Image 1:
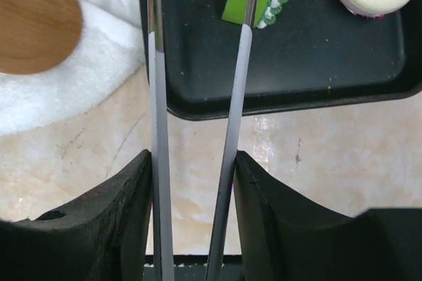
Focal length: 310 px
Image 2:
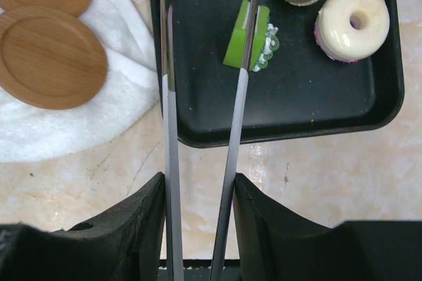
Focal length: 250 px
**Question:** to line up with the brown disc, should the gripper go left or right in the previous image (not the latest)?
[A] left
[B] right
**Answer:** [A] left

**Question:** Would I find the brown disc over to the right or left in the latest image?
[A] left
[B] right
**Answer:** [A] left

